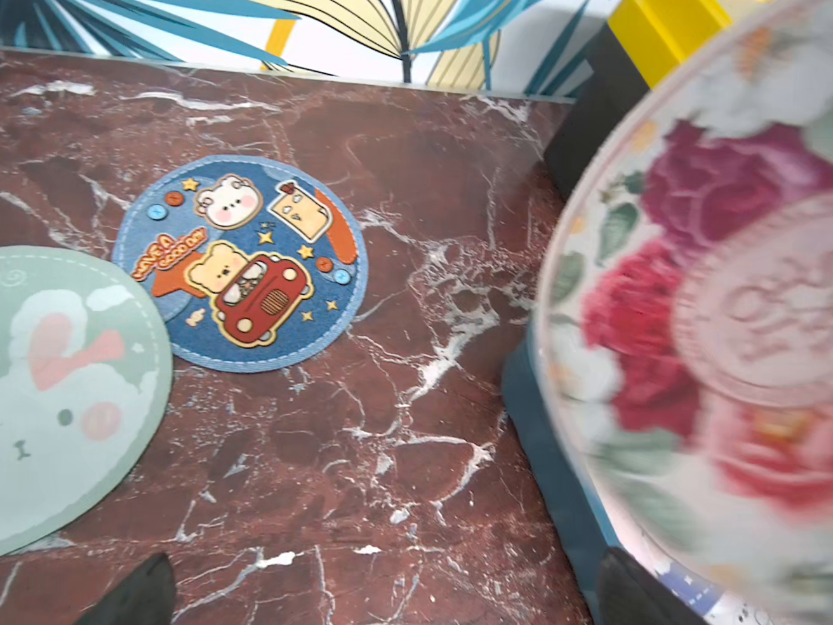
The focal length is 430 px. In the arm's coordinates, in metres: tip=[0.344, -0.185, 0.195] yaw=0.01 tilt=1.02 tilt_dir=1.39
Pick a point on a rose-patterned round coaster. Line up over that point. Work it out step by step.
Rose-patterned round coaster: pixel (764, 343)
Going straight down, the gripper lands at: (292, 578)
Offset right in the image ≈ 0.132 m
Offset up in the image ≈ 0.064 m
Image right, in the arm's axes = (cos(yaw), sin(yaw)) = (cos(0.01), sin(0.01)) = (1.000, 0.010)
Image up, in the arm's axes = (-sin(yaw), cos(yaw)) = (-0.010, 1.000)
Move = offset right * image right + offset up * image up = 0.132 * (1.000, 0.010) + 0.064 * (-0.010, 1.000) = (0.131, 0.065) m
Target = tip + move = (0.344, -0.185) + (0.131, 0.065) = (0.475, -0.120) m
Length of the move = sqrt(0.131^2 + 0.065^2) = 0.146 m
Lined up already (within 0.02 m)? 0.146 >= 0.02, so no
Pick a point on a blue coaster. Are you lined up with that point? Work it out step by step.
Blue coaster: pixel (240, 242)
Going straight down, the gripper lands at: (292, 578)
Offset right in the image ≈ -0.063 m
Offset up in the image ≈ 0.211 m
Image right, in the arm's axes = (cos(yaw), sin(yaw)) = (cos(0.01), sin(0.01)) = (1.000, 0.010)
Image up, in the arm's axes = (-sin(yaw), cos(yaw)) = (-0.010, 1.000)
Move = offset right * image right + offset up * image up = -0.063 * (1.000, 0.010) + 0.211 * (-0.010, 1.000) = (-0.065, 0.210) m
Target = tip + move = (0.344, -0.185) + (-0.065, 0.210) = (0.279, 0.025) m
Length of the move = sqrt((-0.065)^2 + 0.210^2) = 0.220 m
Lined up (within 0.02 m)? 0.220 >= 0.02, so no
